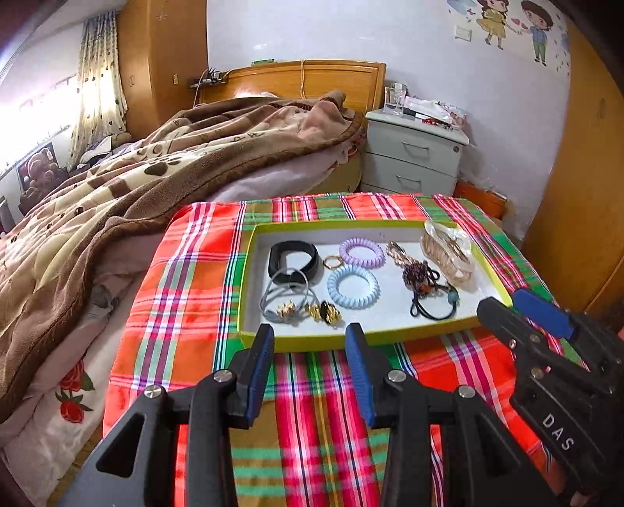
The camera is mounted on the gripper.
How far off is the point at (269, 177) from whoever took this picture, in inches? A rough figure will do. 21
Work out whether the point at (218, 211) or the plaid cloth near (187, 281) is the more distant one. point at (218, 211)
Where along the depth axis is the point at (358, 470), counting from the camera, in inches? A rough figure will do. 5
Camera distance of the tray near (390, 335), in inches? A rough figure will do. 7
Let me check the distance from the point at (269, 177) to the tray near (390, 335). (Unit: inches) A rough figure will do. 19
What's the distance between the plaid cloth near (187, 281) and the point at (358, 470), in inches? A rough figure will do. 10
So how much further back is the point at (184, 101) than the point at (323, 81), then, in inches? A rough figure will do. 13
How far apart are the point at (220, 95) and the point at (323, 81) in real space, point to point, in inches? A rough figure will do. 35
